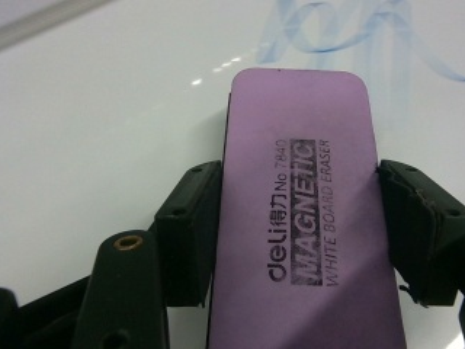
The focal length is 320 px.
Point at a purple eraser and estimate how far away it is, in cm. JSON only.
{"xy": [305, 294], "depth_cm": 7.6}
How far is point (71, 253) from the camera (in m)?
0.12
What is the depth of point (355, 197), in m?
0.09
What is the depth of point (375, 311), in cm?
7.5
